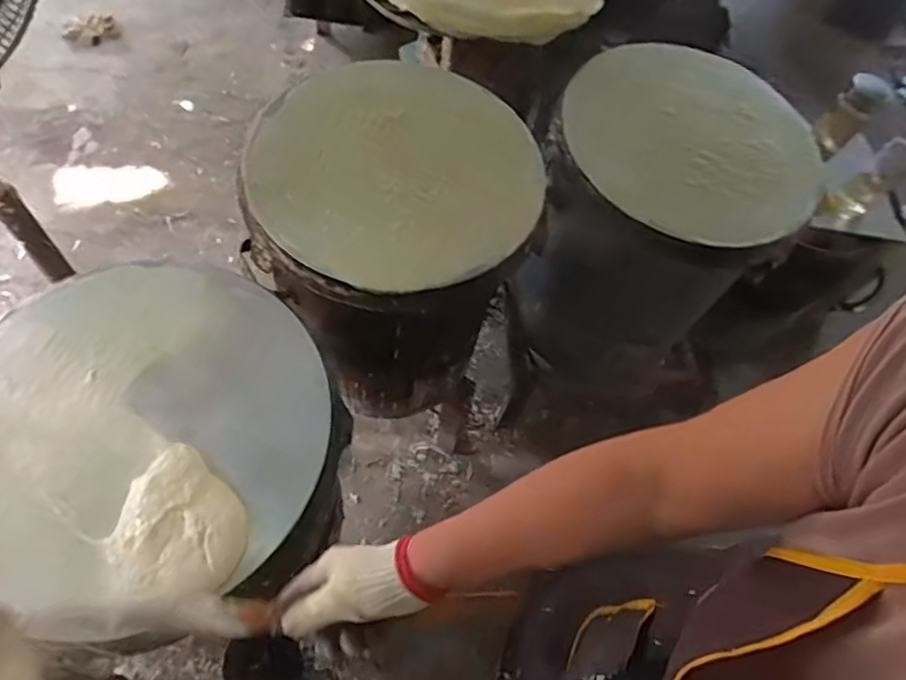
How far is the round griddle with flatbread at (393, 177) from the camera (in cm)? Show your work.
Opposite edges: (240, 177), (544, 177)
True size ≈ 40.0 cm
Size in pixels = 544 - 240 = 304 px
Focal length ≈ 610 px
Depth = focal length · true size / size in pixels = 610 · 40.0 / 304 = 80.3 cm
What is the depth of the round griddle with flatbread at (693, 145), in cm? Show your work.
Opposite edges: (566, 145), (817, 145)
True size ≈ 37.6 cm
Size in pixels = 817 - 566 = 251 px
Depth = focal length · true size / size in pixels = 610 · 37.6 / 251 = 91.4 cm
